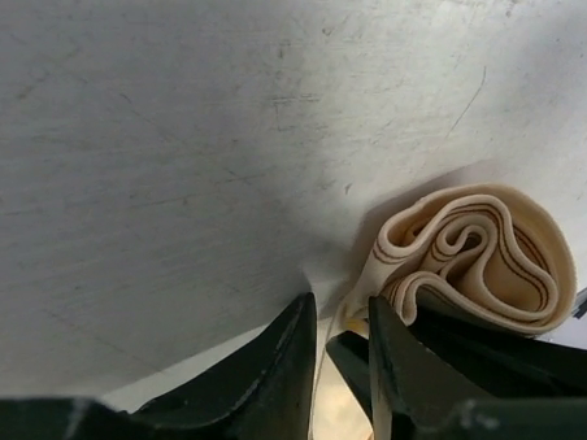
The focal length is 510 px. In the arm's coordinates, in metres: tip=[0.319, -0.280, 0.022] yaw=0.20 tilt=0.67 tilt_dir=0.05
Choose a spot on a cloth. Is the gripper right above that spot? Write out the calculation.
Cloth: at (477, 255)
Where the gripper would land: (328, 285)
Gap right in the image ≈ 0.040 m
Gap up in the image ≈ 0.004 m
Image right, in the arm's axes = (cos(yaw), sin(yaw)) = (cos(0.20), sin(0.20)) = (0.980, 0.199)
Image up, in the arm's axes = (-sin(yaw), cos(yaw)) = (-0.199, 0.980)
Move = gap right · image right + gap up · image up = 0.040 · (0.980, 0.199) + 0.004 · (-0.199, 0.980) = (0.038, 0.012) m
New position = tip + move = (0.319, -0.280) + (0.038, 0.012) = (0.357, -0.268) m
Length of the move = √(0.038² + 0.012²) = 0.040 m
Lined up (within 0.02 m)? 0.040 ≥ 0.02, so no
